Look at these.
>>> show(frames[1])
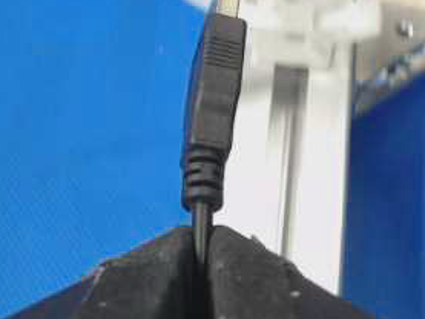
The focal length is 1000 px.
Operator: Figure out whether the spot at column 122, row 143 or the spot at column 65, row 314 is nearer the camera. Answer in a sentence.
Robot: Pretty sure it's the spot at column 65, row 314.
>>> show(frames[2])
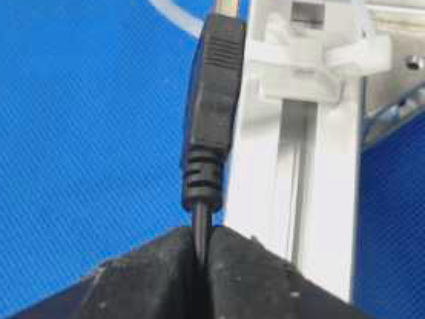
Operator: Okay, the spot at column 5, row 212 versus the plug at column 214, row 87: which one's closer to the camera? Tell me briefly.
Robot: Looks like the plug at column 214, row 87.
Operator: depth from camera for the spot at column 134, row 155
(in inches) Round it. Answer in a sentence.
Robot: That's 10 inches.
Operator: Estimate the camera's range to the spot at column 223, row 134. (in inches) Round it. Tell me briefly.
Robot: About 6 inches.
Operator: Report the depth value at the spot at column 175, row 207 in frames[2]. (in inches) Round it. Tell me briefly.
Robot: Maybe 10 inches.
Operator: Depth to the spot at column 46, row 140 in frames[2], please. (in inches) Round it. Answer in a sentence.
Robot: I'd say 11 inches.
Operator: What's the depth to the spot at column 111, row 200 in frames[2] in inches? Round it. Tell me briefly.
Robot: Looks like 10 inches.
